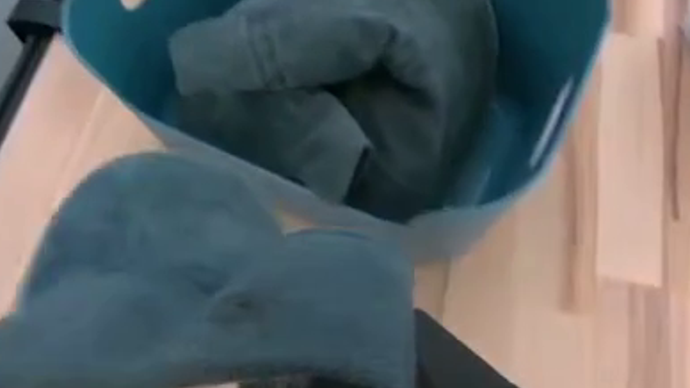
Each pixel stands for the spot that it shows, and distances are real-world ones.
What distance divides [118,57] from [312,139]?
134 millimetres

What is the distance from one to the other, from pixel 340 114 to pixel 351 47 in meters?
0.04

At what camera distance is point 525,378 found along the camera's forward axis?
341 millimetres

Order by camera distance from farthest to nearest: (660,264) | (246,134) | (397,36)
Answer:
(660,264) → (246,134) → (397,36)

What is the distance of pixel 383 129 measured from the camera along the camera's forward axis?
0.32 m

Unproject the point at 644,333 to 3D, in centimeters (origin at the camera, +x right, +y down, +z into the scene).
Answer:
(18.6, 8.7, 35.2)

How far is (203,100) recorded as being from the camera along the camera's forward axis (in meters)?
0.33

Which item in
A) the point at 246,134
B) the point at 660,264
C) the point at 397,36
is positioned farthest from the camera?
the point at 660,264

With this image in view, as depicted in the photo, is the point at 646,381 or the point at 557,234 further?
the point at 557,234

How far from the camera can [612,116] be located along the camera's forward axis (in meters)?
0.42

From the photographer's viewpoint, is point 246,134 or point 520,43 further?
point 520,43

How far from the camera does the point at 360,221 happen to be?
0.29 metres

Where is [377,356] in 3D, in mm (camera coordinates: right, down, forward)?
(5, 23, 81)

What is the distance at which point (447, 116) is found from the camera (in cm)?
32.4

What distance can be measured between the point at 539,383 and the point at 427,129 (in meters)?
0.17

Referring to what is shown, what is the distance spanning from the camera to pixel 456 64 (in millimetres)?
334

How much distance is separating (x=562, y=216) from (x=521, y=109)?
0.08m

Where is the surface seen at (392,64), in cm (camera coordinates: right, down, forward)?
(2.5, -6.8, 31.2)

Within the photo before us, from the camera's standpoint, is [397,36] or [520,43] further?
[520,43]

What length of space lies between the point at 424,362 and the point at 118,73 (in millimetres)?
321

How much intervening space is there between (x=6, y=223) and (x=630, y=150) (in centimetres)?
44.1

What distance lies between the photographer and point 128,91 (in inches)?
14.02

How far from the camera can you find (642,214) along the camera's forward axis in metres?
0.39
